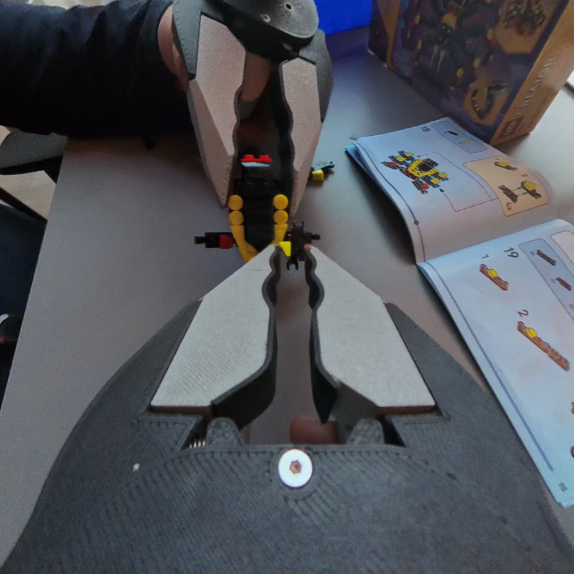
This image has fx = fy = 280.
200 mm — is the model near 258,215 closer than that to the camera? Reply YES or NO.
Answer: YES.
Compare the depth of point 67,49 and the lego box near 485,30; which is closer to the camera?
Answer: The lego box near 485,30.
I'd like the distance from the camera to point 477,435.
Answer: 59 mm.
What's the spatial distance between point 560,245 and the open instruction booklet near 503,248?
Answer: 34 mm.
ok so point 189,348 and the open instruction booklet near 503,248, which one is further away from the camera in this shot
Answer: The open instruction booklet near 503,248.
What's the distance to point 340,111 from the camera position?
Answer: 270 mm.
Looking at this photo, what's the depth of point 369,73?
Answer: 292 mm.
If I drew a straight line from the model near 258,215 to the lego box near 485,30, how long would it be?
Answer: 211 mm.
